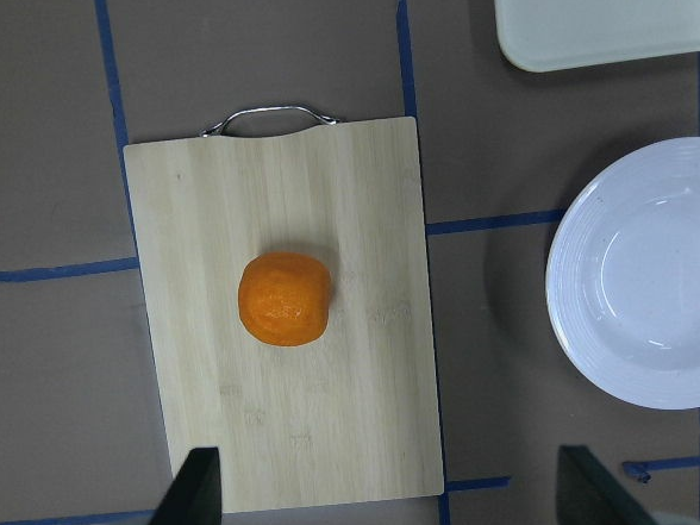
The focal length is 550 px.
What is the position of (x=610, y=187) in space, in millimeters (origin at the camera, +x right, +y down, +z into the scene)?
(204, -59, 437)

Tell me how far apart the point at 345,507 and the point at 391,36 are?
0.415 metres

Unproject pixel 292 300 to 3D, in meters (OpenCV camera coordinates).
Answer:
(-0.041, 0.027, 0.394)

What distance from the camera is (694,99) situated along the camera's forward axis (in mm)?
456

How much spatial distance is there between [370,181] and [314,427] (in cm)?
21.9

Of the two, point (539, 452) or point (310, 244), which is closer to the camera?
point (310, 244)

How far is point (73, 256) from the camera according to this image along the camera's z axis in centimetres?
47.4

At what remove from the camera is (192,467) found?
13.3 cm

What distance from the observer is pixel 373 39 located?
17.68 inches

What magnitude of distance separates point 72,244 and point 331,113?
9.83 inches

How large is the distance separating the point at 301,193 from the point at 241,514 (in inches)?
11.86

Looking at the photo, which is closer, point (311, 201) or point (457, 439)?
point (311, 201)

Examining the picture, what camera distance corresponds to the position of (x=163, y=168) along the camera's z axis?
1.489 ft

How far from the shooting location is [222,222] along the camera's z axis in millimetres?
459

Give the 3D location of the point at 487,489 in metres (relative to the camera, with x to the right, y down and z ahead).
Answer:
(0.125, 0.208, 0.505)

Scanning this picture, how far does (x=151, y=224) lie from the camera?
1.508 ft

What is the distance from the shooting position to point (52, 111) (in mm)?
457

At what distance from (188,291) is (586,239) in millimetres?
332

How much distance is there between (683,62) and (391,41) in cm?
23.9

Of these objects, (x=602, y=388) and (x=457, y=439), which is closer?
(x=602, y=388)

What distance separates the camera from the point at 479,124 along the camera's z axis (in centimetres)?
45.9
